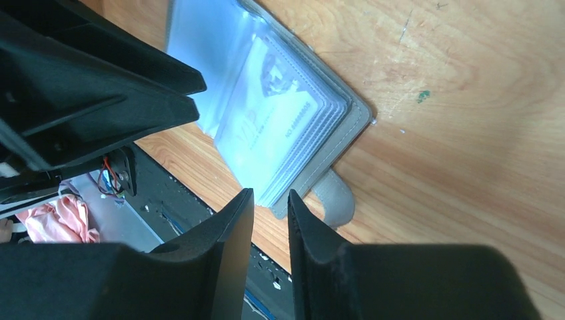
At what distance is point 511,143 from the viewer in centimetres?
10.2

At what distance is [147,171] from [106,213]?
0.284 m

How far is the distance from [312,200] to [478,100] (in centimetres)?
9.9

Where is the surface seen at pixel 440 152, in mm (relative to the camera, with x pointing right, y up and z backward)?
(67, 3, -119)

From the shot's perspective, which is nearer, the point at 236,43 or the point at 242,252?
the point at 242,252

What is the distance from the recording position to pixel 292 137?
0.497ft

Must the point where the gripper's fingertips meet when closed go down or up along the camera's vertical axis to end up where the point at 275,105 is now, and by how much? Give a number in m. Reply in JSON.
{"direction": "up", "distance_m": 0.048}

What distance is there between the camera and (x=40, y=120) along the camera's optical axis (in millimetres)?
135

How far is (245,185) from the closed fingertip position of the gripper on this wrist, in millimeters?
50

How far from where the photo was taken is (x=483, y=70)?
0.330ft

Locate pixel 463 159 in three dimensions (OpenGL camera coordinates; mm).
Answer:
(74, 0, -114)

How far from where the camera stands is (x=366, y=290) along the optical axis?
0.099 ft

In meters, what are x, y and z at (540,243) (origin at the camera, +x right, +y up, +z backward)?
(0.097, -0.032, -0.105)

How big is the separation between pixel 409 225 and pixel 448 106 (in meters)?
0.059

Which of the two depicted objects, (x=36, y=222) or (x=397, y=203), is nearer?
(x=397, y=203)

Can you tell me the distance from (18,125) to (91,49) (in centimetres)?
5.4

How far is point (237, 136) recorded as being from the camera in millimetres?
186

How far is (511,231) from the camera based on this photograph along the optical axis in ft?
0.361

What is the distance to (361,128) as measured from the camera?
0.441ft

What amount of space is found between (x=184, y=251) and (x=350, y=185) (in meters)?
0.105

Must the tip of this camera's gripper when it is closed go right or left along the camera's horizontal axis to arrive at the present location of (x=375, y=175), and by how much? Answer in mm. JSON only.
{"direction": "right", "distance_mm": 54}

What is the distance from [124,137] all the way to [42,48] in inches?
2.02

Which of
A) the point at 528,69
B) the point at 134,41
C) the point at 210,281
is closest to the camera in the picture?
the point at 210,281

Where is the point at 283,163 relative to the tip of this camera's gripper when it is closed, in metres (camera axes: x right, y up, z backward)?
(0.008, 0.017, -0.014)

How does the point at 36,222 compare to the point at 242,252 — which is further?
the point at 36,222

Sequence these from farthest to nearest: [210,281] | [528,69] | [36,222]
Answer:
[36,222]
[528,69]
[210,281]

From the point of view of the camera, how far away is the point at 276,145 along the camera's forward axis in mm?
162
